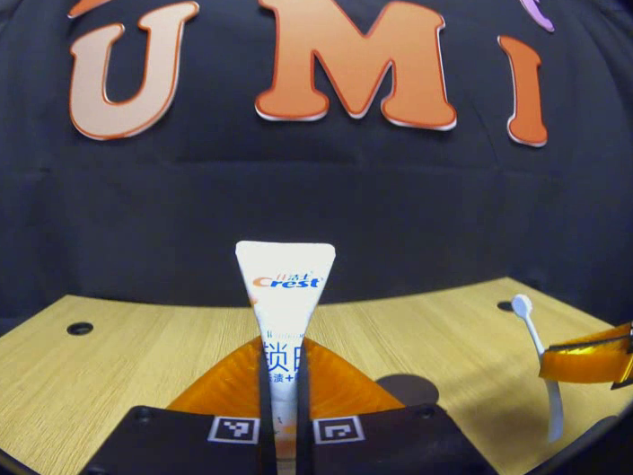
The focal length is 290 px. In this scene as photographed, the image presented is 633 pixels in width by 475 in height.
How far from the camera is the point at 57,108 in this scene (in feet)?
1.265

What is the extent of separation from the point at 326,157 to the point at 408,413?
1.589ft

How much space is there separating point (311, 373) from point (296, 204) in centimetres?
43.6

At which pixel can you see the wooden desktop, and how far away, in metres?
(133, 356), 0.386 metres

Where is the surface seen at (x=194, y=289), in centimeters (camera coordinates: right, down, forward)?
(-25.3, 12.9, 55.7)

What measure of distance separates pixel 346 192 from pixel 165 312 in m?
0.478

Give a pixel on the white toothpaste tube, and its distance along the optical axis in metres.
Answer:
[285, 292], 0.131 metres

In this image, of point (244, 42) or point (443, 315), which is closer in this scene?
point (244, 42)

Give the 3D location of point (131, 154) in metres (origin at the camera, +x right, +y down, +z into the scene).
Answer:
(-0.354, -0.179, 0.449)

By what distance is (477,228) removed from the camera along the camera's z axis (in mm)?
592

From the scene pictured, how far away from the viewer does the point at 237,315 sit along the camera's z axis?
567 millimetres

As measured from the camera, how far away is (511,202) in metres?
0.588

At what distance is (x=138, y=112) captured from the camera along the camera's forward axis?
1.371 ft

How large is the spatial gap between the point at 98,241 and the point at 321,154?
0.517 m

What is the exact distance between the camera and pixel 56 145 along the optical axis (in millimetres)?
413

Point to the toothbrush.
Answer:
(523,306)

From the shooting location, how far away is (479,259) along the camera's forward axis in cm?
62.5

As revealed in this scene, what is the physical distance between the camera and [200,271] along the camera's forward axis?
1.785 ft
